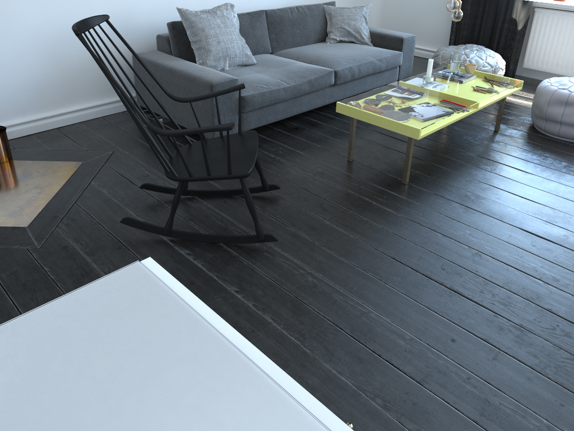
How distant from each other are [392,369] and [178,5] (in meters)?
3.31

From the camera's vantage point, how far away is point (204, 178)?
2.25 metres

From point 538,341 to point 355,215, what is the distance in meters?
1.05

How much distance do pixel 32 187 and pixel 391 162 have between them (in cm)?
220

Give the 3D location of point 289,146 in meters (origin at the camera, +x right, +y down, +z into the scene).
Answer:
(0.02, -0.48, 3.43)

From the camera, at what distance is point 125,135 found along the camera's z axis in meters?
3.53

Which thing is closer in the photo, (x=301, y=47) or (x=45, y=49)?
(x=45, y=49)

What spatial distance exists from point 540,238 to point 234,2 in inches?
126

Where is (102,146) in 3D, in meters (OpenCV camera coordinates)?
(-1.26, -0.47, 3.36)

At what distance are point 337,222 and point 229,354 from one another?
7584 millimetres

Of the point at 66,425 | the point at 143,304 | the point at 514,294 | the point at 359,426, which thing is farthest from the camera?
the point at 143,304

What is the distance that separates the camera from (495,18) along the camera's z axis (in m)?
4.77

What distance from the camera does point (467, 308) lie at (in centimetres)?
209

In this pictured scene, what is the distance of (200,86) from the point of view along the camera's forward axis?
315 centimetres

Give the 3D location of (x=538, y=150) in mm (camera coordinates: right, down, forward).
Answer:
(1762, -452, 3452)

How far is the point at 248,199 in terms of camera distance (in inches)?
90.8

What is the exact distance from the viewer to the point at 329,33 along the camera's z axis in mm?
4550

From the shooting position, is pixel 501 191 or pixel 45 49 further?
pixel 45 49

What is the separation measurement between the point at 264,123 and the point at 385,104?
8166 millimetres

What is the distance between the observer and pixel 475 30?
16.3 ft

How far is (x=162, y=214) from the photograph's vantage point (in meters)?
2.65

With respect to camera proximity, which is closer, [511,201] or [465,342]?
[465,342]

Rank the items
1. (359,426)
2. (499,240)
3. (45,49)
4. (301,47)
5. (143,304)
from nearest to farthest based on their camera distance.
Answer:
(359,426)
(499,240)
(45,49)
(301,47)
(143,304)
